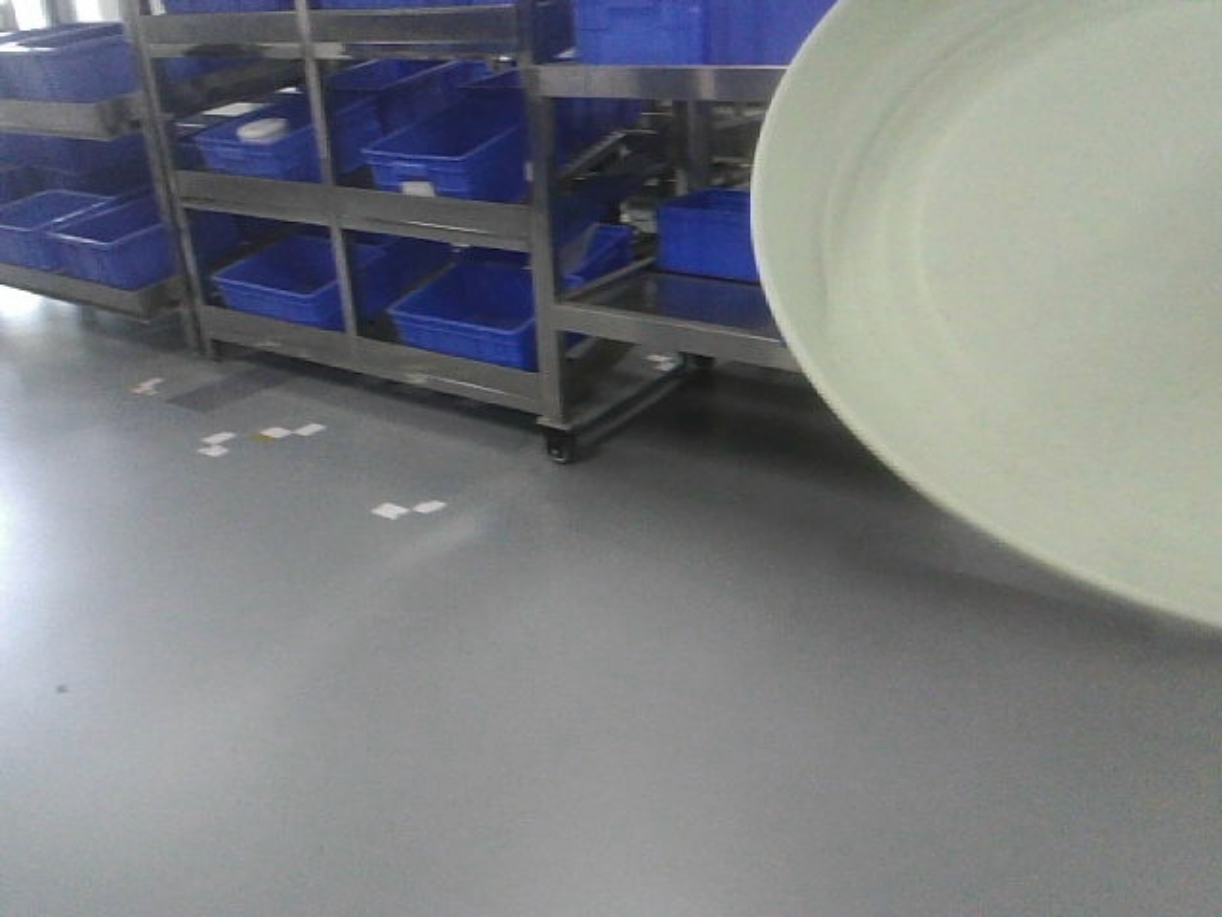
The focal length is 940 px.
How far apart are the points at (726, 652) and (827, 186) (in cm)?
138.2
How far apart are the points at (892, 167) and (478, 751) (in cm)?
125.4
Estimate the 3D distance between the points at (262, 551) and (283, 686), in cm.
49.5
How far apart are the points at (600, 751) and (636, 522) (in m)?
0.720
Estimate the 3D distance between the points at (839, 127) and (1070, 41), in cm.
7.1
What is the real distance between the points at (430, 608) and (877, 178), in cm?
154.6
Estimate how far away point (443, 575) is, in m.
1.805
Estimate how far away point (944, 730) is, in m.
1.377
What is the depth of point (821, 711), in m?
1.435
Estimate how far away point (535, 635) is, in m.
1.616
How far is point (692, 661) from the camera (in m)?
1.544
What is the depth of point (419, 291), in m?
2.614
